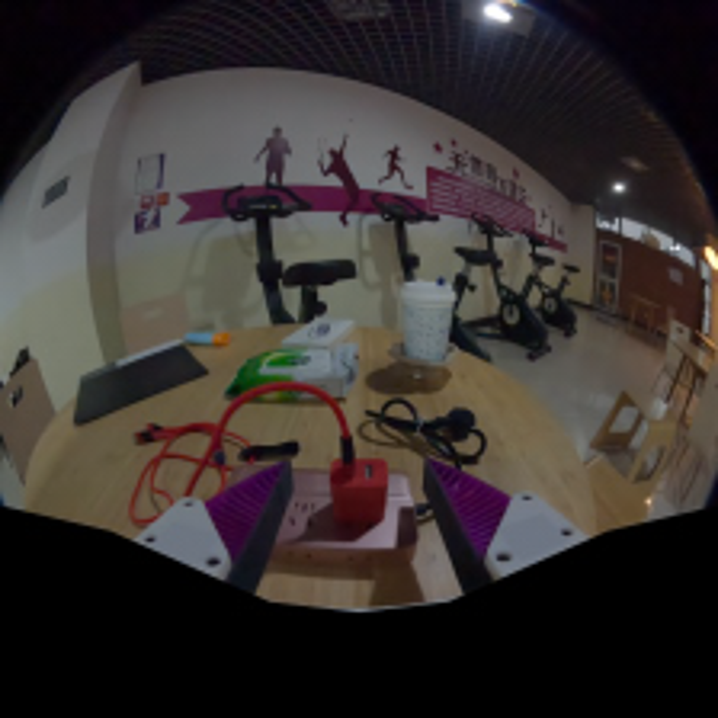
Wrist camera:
Pulled directly away from the camera, would the white cup lead the way ahead of the red charger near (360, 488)?
yes
If a gripper can open just wide enough to grasp the white cup, can it open wide enough to grasp the red charger?
yes
